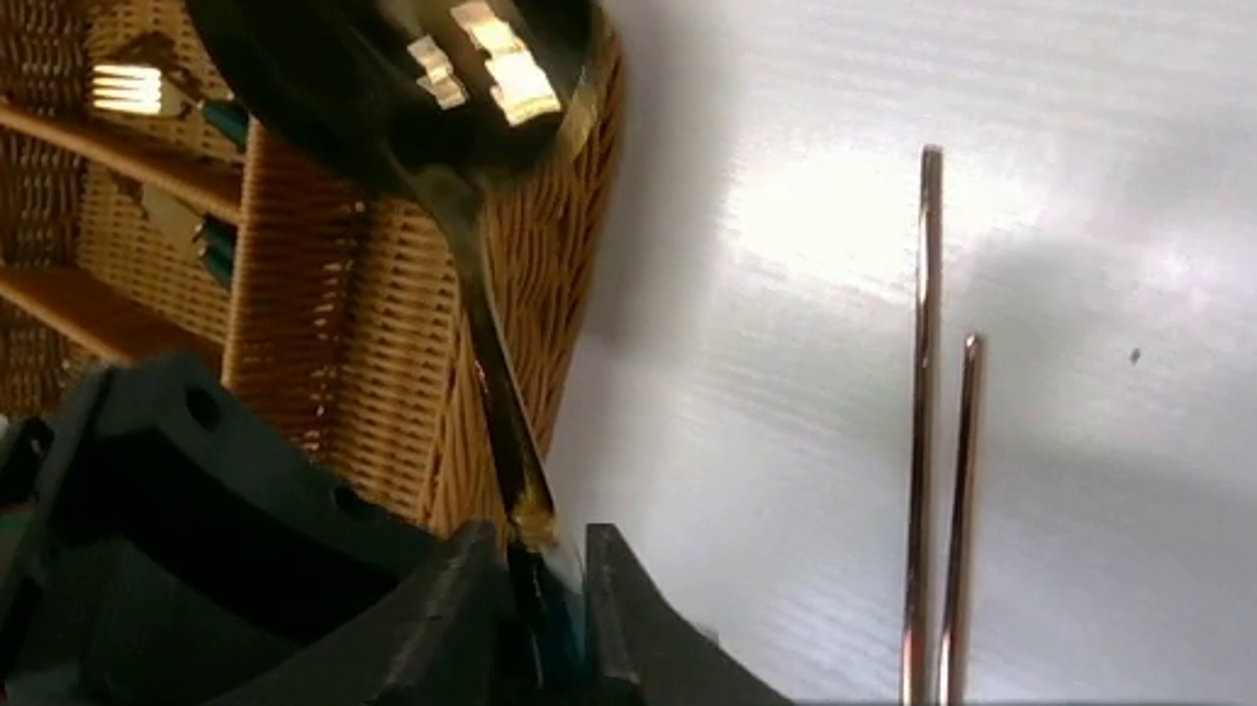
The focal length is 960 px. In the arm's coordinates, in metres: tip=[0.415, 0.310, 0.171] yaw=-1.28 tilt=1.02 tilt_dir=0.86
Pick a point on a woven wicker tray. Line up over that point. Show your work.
Woven wicker tray: pixel (339, 334)
Going straight down, the gripper lands at: (914, 460)
Error right in the picture ≈ -0.240 m
Error up in the picture ≈ 0.036 m
Picture right, in the arm's axes = (cos(yaw), sin(yaw)) = (cos(-1.28), sin(-1.28)) = (0.287, -0.958)
Picture up, in the arm's axes = (-sin(yaw), cos(yaw)) = (0.958, 0.287)
Move = error right × picture right + error up × picture up = -0.240 × (0.287, -0.958) + 0.036 × (0.958, 0.287) = (-0.034, 0.240) m
New position = tip + move = (0.415, 0.310) + (-0.034, 0.240) = (0.381, 0.550) m
Length of the move = √((-0.034)² + 0.240²) = 0.242 m
Lined up before moving (within 0.02 m)? 0.242 ≥ 0.02, so no
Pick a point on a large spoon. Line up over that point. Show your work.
Large spoon: pixel (383, 71)
Going straight down, the gripper lands at: (914, 460)
Error right in the picture ≈ -0.032 m
Error up in the picture ≈ 0.077 m
Picture right, in the arm's axes = (cos(yaw), sin(yaw)) = (cos(-1.28), sin(-1.28)) = (0.287, -0.958)
Picture up, in the arm's axes = (-sin(yaw), cos(yaw)) = (0.958, 0.287)
Move = error right × picture right + error up × picture up = -0.032 × (0.287, -0.958) + 0.077 × (0.958, 0.287) = (0.065, 0.053) m
New position = tip + move = (0.415, 0.310) + (0.065, 0.053) = (0.480, 0.363) m
Length of the move = √(0.065² + 0.053²) = 0.084 m
Lined up before moving (within 0.02 m)? 0.084 ≥ 0.02, so no
